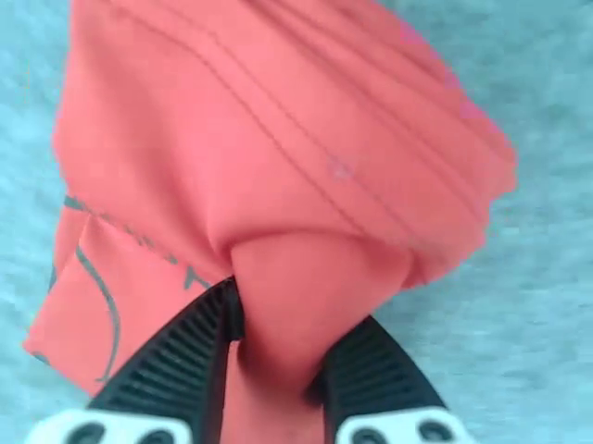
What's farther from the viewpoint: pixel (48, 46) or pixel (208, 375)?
pixel (48, 46)
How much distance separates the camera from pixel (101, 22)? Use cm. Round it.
13
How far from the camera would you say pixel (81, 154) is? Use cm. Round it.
14
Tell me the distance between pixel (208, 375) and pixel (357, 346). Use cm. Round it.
3
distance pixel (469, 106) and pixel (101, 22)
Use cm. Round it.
12
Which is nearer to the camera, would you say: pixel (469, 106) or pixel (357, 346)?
pixel (357, 346)
